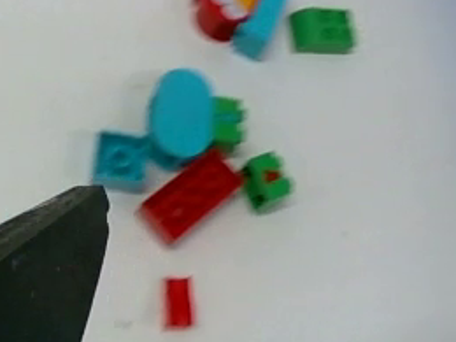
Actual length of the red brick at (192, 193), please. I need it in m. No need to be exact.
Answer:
It comes to about 0.07 m.
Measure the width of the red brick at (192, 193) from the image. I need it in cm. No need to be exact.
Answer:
About 3 cm.
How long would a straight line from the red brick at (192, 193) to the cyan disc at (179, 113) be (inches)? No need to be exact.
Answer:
Close to 2 in.
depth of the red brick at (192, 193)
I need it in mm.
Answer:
Looks like 441 mm.
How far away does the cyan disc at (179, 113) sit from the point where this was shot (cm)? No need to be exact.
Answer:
Around 44 cm.
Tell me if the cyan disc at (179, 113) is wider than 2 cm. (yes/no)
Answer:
yes
